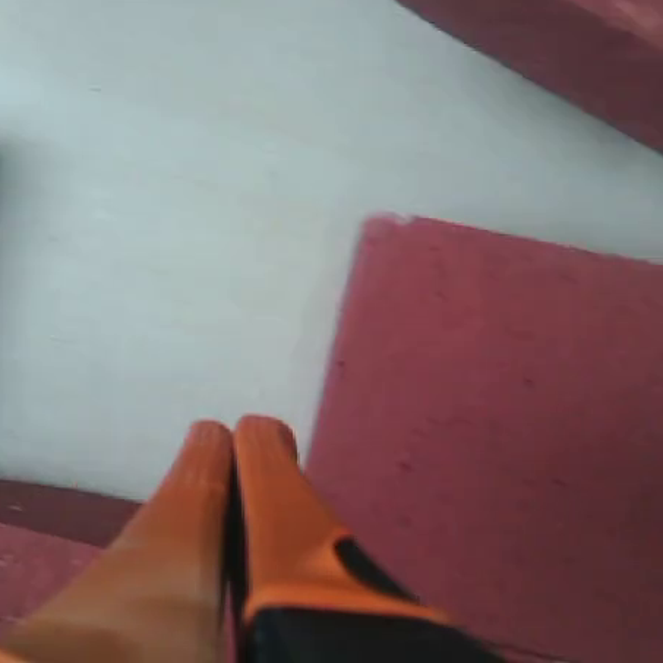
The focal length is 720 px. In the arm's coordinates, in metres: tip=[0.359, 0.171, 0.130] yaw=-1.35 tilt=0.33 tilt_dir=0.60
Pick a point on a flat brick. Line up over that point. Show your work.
Flat brick: at (504, 445)
Where the gripper would land: (281, 350)
Gap right in the picture ≈ 0.068 m
Gap up in the picture ≈ -0.018 m
Picture right, in the arm's axes = (cos(yaw), sin(yaw)) = (cos(-1.35), sin(-1.35)) = (0.219, -0.976)
Picture up, in the arm's axes = (-sin(yaw), cos(yaw)) = (0.976, 0.219)
Move = gap right × picture right + gap up × picture up = 0.068 × (0.219, -0.976) + (-0.018) × (0.976, 0.219) = (-0.003, -0.070) m
Target = tip + move = (0.359, 0.171) + (-0.003, -0.070) = (0.356, 0.101) m
Length of the move = √((-0.003)² + (-0.070)²) = 0.070 m
Lined up already (within 0.02 m)? 0.070 ≥ 0.02, so no
